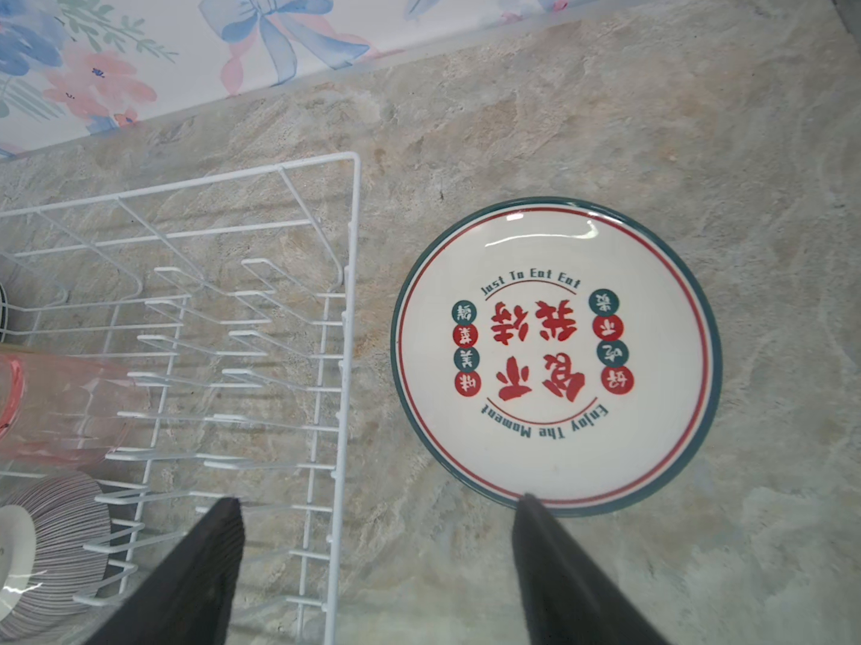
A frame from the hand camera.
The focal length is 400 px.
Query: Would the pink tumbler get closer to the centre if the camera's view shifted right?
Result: no
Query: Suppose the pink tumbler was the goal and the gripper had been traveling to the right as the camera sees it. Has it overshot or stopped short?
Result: overshot
